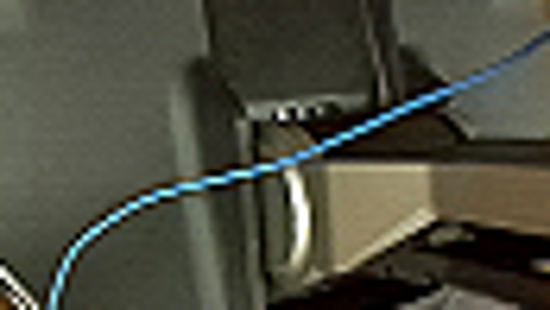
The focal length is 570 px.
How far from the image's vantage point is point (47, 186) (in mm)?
370

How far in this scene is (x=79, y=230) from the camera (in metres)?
0.374

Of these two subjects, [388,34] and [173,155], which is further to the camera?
[388,34]

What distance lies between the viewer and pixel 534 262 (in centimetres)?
28.8

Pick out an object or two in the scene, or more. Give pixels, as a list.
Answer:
- blue cable (167, 192)

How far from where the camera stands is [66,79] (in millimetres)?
386

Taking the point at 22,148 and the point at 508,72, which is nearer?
the point at 22,148

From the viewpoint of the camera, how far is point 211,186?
400 millimetres

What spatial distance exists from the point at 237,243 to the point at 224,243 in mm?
11

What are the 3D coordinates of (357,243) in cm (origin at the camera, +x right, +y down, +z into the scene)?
(4.8, 5.3, 34.3)

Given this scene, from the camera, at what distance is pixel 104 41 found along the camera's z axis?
1.316 ft

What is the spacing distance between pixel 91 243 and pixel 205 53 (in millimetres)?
164

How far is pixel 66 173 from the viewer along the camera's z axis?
37.5 centimetres

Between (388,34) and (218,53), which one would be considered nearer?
(218,53)

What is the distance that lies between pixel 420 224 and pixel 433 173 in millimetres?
31

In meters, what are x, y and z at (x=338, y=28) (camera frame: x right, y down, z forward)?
(0.057, -0.116, 0.538)

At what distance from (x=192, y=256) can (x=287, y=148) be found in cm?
10.4

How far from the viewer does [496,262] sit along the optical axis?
294 millimetres
